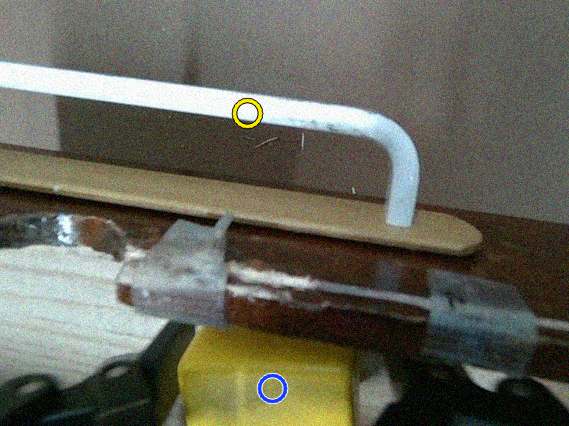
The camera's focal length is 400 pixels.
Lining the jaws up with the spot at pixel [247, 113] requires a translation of 1.0cm left and 8.4cm up.
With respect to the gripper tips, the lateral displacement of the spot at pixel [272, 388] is 0.3cm left.
